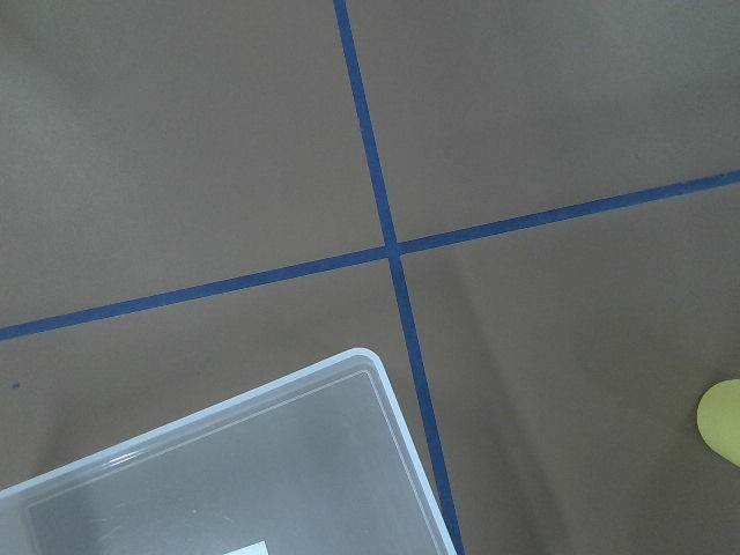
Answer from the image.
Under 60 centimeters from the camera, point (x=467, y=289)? yes
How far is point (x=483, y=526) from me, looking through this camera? 39.8 centimeters
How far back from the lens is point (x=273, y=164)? 43.6 centimeters
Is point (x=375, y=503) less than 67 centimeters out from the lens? yes
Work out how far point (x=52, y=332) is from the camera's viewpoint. 42.9 centimeters
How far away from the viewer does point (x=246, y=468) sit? 41.0 centimeters
